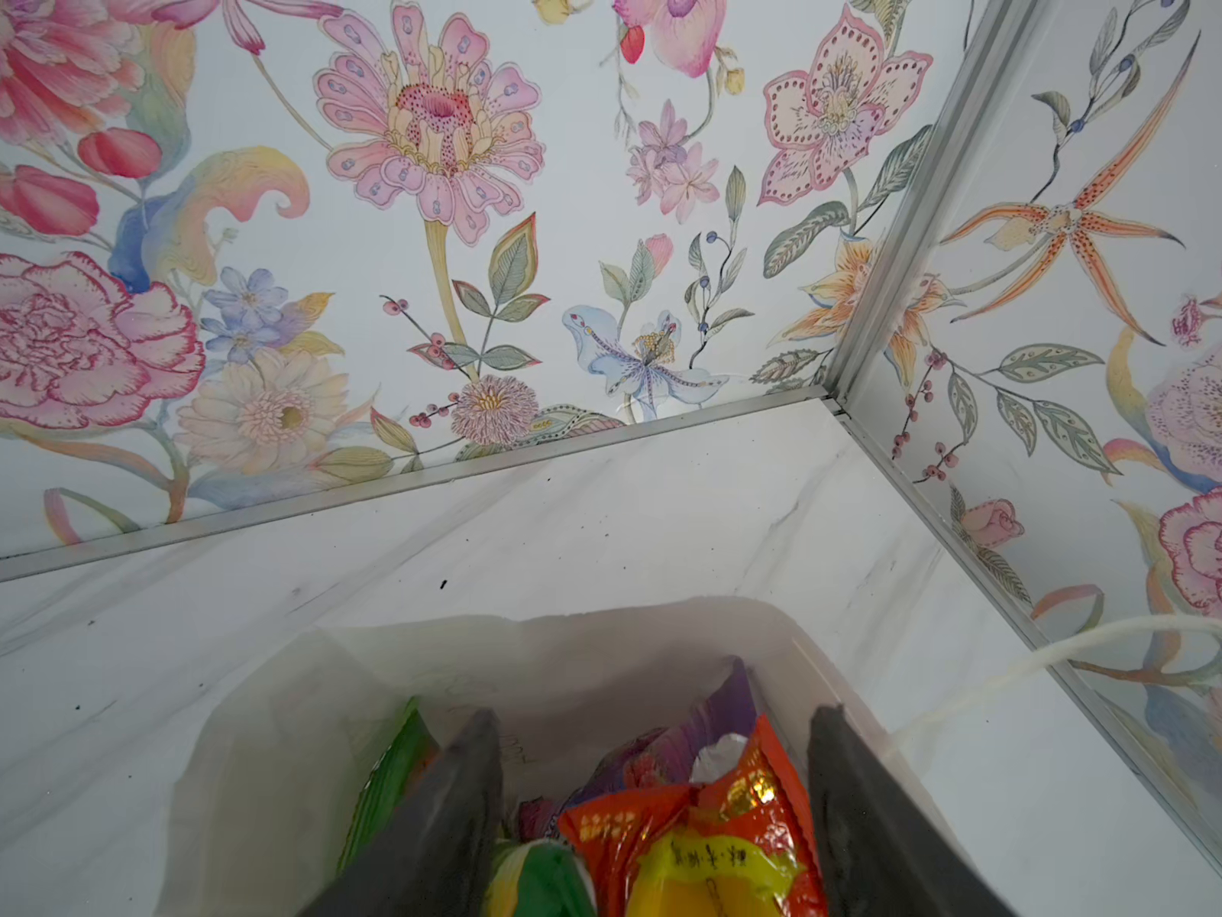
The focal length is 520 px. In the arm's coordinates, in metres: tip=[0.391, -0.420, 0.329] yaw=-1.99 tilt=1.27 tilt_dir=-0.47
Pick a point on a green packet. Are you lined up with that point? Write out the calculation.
Green packet: pixel (412, 743)
Spot straight below the gripper: (616, 841)
Offset right in the picture ≈ -0.076 m
Offset up in the picture ≈ 0.034 m
Picture right, in the arm's axes = (cos(yaw), sin(yaw)) = (cos(-1.99), sin(-1.99)) = (-0.407, -0.913)
Picture up, in the arm's axes = (-sin(yaw), cos(yaw)) = (0.913, -0.407)
Move = offset right × picture right + offset up × picture up = -0.076 × (-0.407, -0.913) + 0.034 × (0.913, -0.407) = (0.062, 0.056) m
New position = tip + move = (0.391, -0.420) + (0.062, 0.056) = (0.453, -0.364) m
Length of the move = √(0.062² + 0.056²) = 0.084 m
Lined up (within 0.02 m)? 0.084 ≥ 0.02, so no
